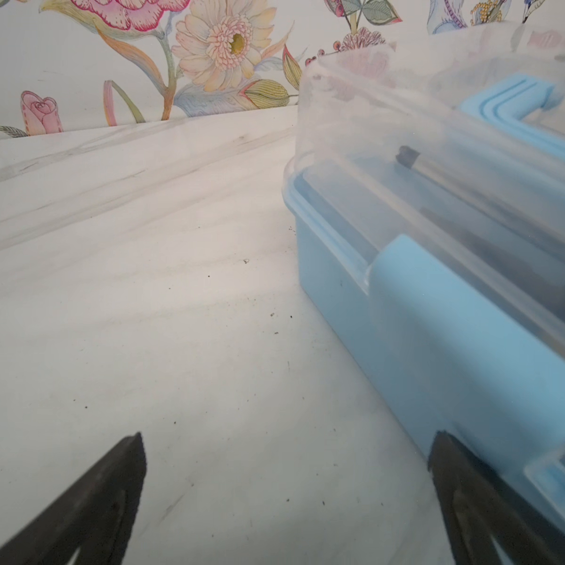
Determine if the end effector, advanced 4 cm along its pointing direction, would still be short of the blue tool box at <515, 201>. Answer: Nope.
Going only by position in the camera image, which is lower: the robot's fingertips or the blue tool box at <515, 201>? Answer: The robot's fingertips.
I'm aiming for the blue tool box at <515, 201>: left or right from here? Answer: right
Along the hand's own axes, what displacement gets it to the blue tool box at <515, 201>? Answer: 6.4 cm to the right / 6.5 cm up / 2.5 cm forward.
